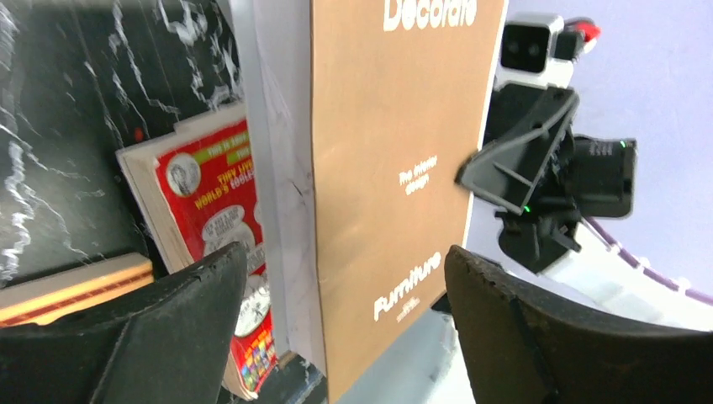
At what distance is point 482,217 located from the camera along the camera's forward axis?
792 mm

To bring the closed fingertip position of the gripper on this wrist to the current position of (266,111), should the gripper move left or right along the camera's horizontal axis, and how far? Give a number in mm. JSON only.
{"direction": "left", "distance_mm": 27}

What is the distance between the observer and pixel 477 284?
0.363 feet

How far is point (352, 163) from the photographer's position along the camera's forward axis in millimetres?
150

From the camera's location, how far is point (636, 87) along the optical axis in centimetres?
55.2

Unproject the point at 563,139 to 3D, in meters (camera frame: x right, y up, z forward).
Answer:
(0.196, 0.061, 0.329)

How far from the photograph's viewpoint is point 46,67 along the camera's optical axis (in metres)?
0.178

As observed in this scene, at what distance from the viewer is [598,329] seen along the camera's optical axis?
2.43 inches

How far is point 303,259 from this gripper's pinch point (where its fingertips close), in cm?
1.9

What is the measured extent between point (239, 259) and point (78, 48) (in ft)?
0.495

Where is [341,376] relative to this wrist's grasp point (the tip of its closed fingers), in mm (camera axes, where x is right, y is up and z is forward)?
(-2, -74, 44)

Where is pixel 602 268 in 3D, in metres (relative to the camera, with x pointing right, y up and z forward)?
(0.265, -0.066, 0.376)

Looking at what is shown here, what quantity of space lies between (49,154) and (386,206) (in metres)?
0.175

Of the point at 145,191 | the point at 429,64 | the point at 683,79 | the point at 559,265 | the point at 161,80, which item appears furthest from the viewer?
the point at 683,79

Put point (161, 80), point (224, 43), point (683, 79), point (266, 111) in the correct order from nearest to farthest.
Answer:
point (266, 111), point (161, 80), point (224, 43), point (683, 79)

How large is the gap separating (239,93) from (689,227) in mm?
718

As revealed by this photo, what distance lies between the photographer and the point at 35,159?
18.1 centimetres

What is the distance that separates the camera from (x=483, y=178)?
24.7 cm

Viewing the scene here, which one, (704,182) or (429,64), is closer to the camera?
(429,64)

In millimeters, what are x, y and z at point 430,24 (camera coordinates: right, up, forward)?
(35, 79, 158)

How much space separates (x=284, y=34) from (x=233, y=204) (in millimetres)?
143

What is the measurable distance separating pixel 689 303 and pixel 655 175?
304 mm

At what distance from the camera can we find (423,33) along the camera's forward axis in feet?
0.511

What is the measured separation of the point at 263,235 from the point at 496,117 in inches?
9.19

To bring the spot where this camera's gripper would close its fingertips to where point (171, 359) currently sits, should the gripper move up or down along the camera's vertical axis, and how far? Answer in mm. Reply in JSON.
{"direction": "down", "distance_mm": 19}

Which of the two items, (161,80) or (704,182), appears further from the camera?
(704,182)

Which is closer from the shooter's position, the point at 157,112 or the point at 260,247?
the point at 157,112
